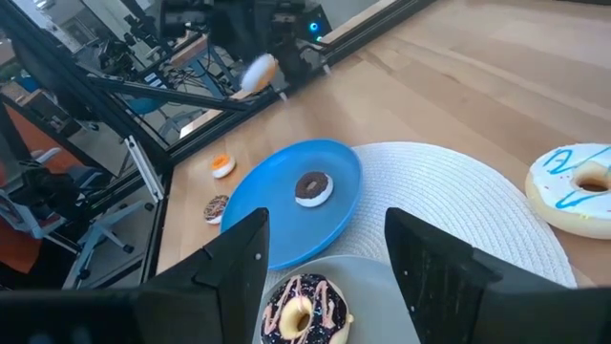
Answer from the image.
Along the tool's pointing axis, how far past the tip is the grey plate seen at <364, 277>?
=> Still 14.0 centimeters.
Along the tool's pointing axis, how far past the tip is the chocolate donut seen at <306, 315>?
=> Still 11.6 centimeters.
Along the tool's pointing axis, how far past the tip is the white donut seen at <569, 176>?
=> Still 13.0 centimeters.
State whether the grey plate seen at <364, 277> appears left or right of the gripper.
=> The answer is right.
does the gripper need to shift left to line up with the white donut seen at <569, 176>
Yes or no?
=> no
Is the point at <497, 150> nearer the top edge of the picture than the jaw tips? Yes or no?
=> Yes.
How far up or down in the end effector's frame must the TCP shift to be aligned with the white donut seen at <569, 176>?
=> The gripper's vertical error to the white donut seen at <569, 176>, expressed in its own frame, is 3.1 centimeters down.
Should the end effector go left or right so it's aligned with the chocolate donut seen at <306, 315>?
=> Easy: left.
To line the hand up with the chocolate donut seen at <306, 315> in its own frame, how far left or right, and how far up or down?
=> You'd move 1.0 centimeters to the left and 15.9 centimeters down.
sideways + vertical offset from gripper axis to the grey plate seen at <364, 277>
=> The sideways and vertical offset from the gripper's axis to the grey plate seen at <364, 277> is 4.3 centimeters to the right and 13.7 centimeters down.
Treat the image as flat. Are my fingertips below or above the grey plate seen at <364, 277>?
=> In the image, the fingertips are above the grey plate seen at <364, 277>.
